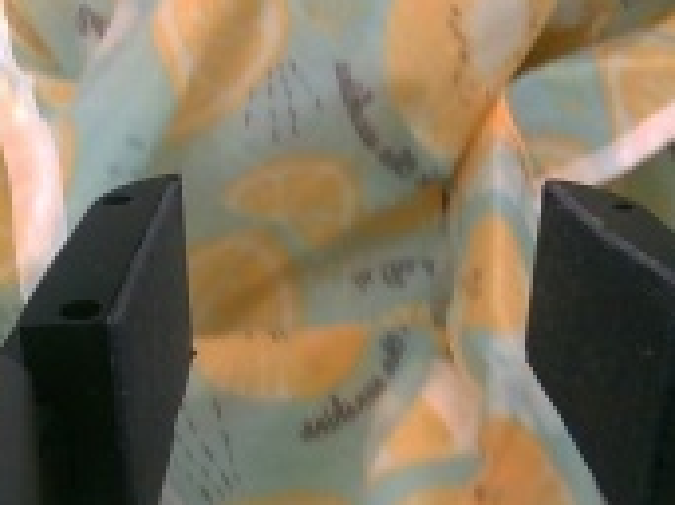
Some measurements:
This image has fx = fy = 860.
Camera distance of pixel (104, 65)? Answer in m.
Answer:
Approx. 0.167 meters
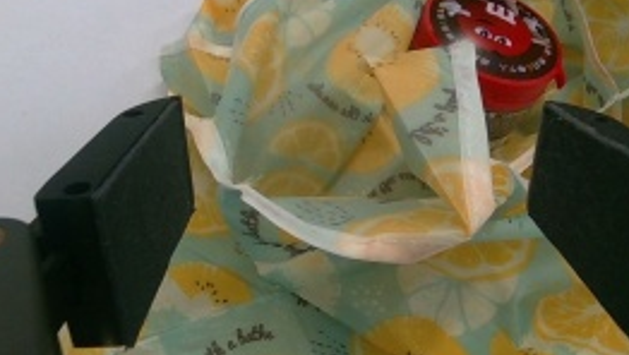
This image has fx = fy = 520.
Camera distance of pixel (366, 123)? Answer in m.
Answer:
Approx. 0.210 meters
